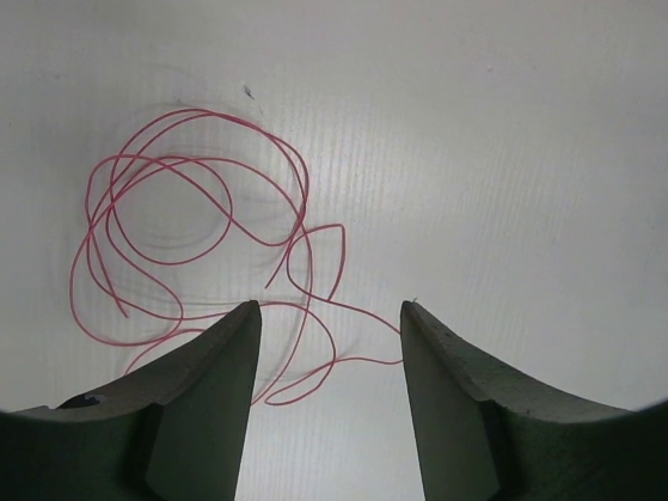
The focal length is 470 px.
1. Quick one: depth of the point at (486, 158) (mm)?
approximately 278 millimeters
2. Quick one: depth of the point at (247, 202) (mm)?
approximately 244 millimeters
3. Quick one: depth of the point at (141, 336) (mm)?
approximately 247 millimeters
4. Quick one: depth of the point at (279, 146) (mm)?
approximately 241 millimeters
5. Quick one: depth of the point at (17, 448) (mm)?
approximately 42 millimeters
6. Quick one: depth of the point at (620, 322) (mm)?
approximately 346 millimeters
